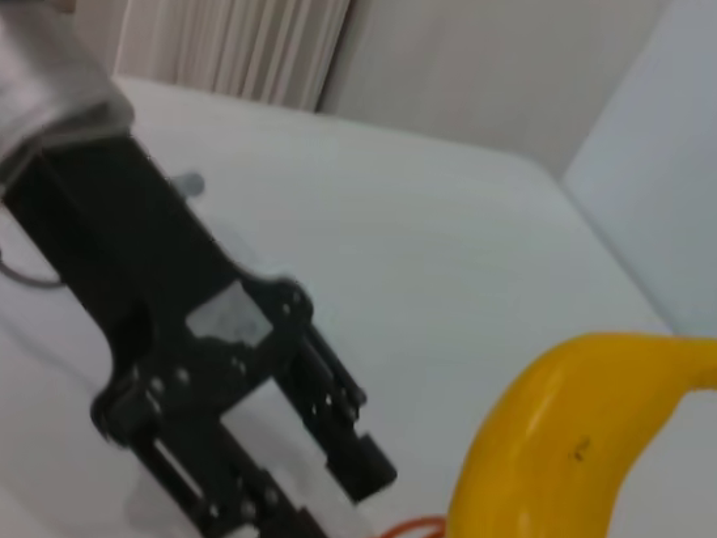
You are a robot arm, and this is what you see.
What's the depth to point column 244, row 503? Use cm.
22.4 cm
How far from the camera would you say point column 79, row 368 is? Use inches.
13.0 in
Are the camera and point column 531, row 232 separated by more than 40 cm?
yes
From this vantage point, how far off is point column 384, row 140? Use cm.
61.9 cm
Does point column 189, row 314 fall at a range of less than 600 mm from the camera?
yes
